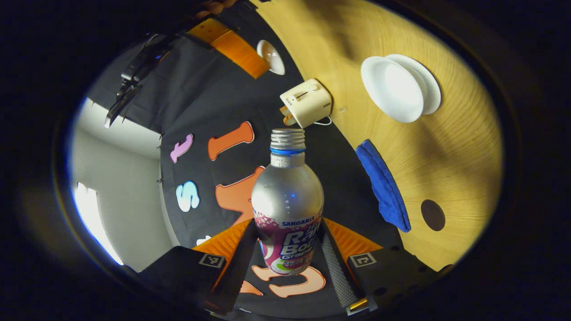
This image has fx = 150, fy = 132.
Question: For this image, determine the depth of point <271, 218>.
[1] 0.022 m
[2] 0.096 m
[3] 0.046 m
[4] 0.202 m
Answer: 2

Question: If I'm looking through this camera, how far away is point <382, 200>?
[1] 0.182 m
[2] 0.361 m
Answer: 2

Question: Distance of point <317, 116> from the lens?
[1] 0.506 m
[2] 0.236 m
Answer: 1

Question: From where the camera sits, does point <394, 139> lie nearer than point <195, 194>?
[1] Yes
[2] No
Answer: 1

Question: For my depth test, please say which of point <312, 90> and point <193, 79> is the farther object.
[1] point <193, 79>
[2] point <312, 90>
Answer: 1

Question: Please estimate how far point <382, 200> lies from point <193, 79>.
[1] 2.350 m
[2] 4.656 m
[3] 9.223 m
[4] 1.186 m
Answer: 4

